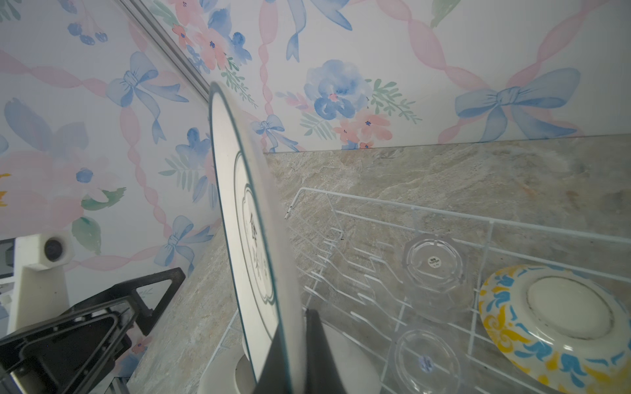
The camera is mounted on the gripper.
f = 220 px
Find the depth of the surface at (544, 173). About 34.3 centimetres.
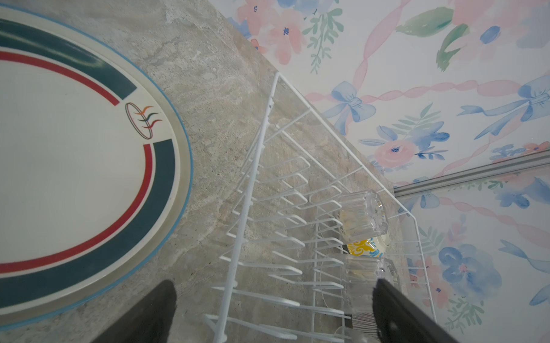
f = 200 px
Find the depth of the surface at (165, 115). About 20.0 centimetres.
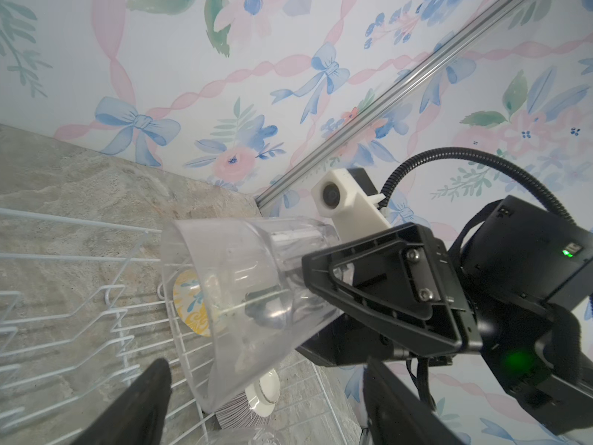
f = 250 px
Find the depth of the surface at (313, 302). About 13.6 centimetres.
